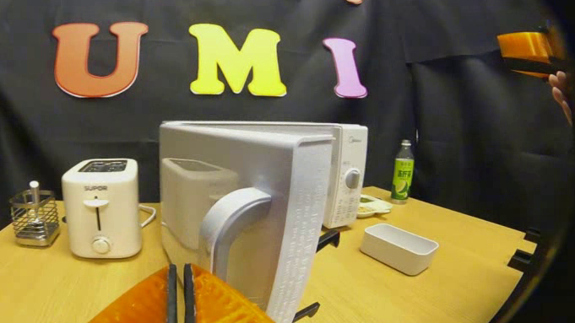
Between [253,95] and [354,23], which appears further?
[354,23]

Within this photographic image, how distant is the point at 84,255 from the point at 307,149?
0.388 metres

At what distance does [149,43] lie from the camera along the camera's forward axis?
0.675 metres

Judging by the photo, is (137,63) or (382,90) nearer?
(137,63)

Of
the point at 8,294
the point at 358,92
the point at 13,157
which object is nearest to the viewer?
the point at 8,294

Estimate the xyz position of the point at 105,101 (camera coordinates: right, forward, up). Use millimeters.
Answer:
(-504, 618, 198)

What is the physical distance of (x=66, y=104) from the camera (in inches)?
21.75

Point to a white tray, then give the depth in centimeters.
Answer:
[398, 248], 39.2 centimeters

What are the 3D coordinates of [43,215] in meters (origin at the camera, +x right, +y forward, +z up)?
(-0.387, 0.301, -0.113)

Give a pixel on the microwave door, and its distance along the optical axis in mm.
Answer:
(265, 207), 154 mm

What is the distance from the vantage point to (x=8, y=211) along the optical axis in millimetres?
477

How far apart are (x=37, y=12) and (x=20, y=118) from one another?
0.417 m

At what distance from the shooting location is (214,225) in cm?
14.5

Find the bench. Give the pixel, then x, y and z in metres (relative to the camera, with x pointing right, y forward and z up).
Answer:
(3, 299), at (-0.303, 0.142, -0.206)

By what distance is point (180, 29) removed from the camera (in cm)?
71.9

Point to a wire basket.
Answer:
(35,221)

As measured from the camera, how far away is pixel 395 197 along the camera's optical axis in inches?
30.10

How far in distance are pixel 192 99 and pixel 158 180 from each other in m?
0.299

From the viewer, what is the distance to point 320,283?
0.349 metres

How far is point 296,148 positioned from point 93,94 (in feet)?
2.416

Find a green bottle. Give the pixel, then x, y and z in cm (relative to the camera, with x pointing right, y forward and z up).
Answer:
(402, 171), at (34.2, 74.0, -3.5)

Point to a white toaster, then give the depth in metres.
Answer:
(102, 209), 0.309 metres

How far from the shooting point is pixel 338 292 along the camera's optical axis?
32.7 centimetres
